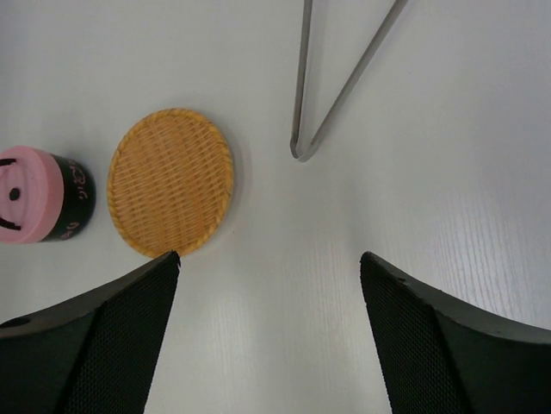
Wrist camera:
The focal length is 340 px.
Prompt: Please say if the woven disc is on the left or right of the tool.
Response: left

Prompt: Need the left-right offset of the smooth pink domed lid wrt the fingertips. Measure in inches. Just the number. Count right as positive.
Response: -11.3

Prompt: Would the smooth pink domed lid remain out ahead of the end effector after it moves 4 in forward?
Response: yes

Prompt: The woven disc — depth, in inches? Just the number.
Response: 16.0

